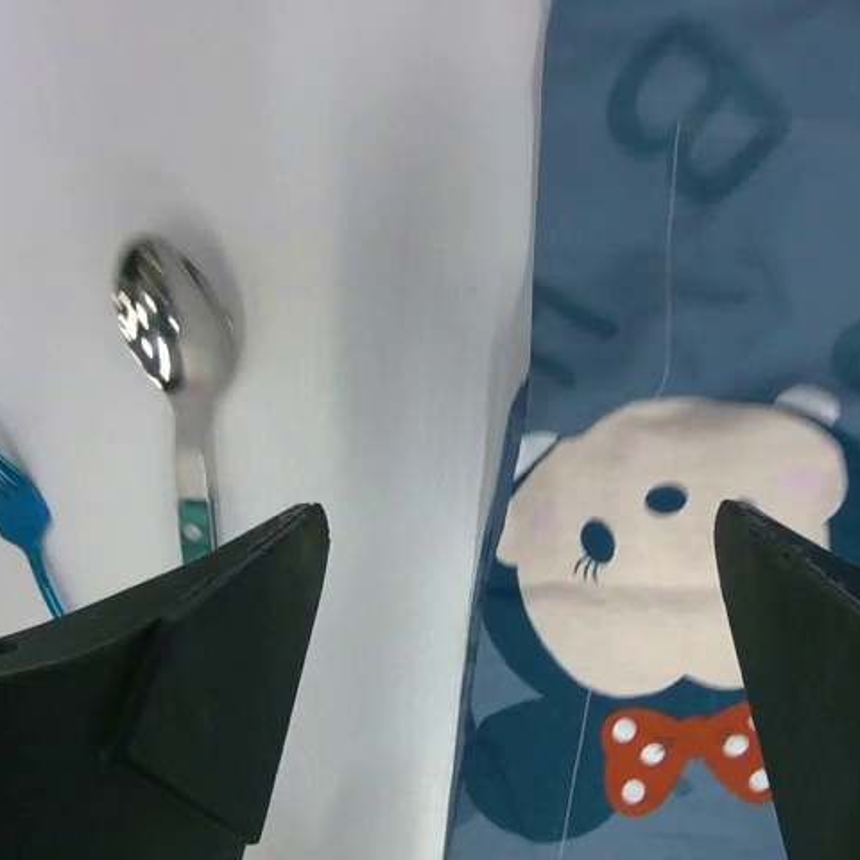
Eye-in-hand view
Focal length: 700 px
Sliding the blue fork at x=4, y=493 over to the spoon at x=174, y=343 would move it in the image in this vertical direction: up.
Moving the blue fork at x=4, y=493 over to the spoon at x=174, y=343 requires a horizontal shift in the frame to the right.
